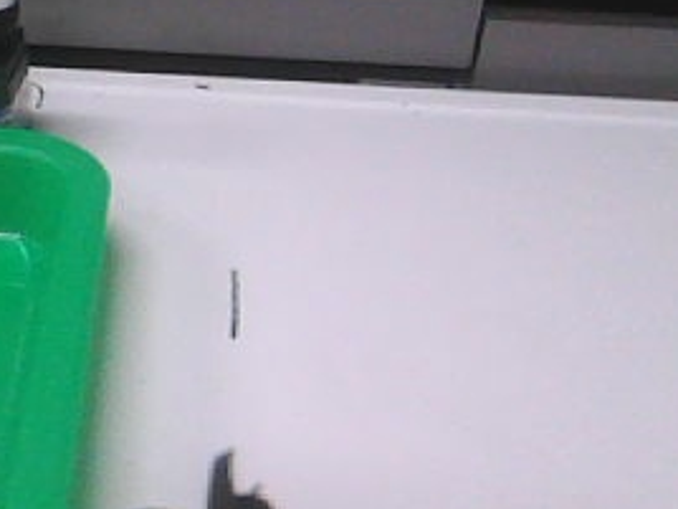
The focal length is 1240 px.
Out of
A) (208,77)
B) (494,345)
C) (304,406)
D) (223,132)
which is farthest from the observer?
(208,77)

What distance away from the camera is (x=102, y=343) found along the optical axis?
14.71 inches

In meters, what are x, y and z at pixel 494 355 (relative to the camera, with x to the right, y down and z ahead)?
(0.047, 0.031, 0.393)

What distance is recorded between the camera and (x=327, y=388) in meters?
0.370

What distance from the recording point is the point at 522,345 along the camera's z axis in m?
0.399

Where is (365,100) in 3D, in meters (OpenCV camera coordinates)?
(0.011, -0.065, 0.532)

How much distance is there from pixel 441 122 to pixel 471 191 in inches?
2.16

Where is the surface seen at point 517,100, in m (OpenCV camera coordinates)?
(0.075, -0.065, 0.544)

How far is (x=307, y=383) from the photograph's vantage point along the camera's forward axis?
37.0 cm

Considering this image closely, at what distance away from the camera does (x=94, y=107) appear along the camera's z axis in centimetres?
50.1

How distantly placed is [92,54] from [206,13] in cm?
5.4

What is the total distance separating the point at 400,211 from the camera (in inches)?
18.05

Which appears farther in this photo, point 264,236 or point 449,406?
point 264,236

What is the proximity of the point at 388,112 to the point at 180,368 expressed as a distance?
192mm

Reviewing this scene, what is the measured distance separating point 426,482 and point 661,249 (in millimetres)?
158

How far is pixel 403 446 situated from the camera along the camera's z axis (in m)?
0.353

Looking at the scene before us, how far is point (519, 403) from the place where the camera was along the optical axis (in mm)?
375

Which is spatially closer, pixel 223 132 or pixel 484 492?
pixel 484 492

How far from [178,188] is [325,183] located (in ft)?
0.183

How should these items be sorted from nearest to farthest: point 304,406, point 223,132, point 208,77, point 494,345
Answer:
point 304,406, point 494,345, point 223,132, point 208,77

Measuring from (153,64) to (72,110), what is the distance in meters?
0.058

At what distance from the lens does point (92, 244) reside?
1.217ft
